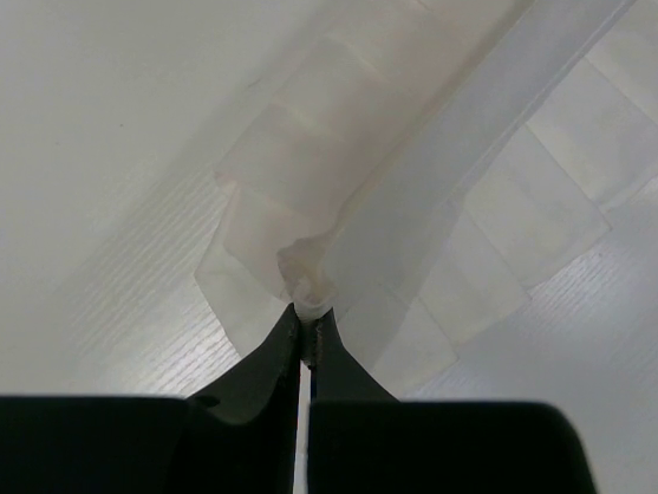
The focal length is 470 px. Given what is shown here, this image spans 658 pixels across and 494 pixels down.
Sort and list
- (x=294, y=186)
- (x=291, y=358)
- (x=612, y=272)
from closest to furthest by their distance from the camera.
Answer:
1. (x=291, y=358)
2. (x=294, y=186)
3. (x=612, y=272)

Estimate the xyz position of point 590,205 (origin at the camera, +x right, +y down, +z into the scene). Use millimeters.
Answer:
(145, -24, 259)

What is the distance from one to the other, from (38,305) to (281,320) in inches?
8.22

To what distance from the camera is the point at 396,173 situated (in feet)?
0.790

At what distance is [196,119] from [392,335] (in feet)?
0.539

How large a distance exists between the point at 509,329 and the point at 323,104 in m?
0.162

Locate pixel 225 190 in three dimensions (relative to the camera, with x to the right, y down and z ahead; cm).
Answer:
(-6.1, -3.3, 26.7)

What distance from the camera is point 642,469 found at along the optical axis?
28.4 cm

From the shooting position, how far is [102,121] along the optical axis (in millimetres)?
263

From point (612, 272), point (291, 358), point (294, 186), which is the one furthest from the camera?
point (612, 272)

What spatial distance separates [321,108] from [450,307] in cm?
12.8

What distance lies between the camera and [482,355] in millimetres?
259

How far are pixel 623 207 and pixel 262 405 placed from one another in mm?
266

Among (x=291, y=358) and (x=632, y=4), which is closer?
(x=291, y=358)

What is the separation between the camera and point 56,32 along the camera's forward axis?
258mm

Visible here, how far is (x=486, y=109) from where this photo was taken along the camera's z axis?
0.804 ft

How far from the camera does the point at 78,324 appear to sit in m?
0.266

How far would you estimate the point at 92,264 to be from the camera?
0.871ft

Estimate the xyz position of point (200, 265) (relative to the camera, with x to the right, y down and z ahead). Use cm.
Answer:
(-7.6, 1.0, 26.8)

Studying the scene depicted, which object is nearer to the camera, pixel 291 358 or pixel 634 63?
pixel 291 358

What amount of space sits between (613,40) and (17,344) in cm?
38.1

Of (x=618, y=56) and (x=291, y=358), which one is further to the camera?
(x=618, y=56)

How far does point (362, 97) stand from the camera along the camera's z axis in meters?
0.246
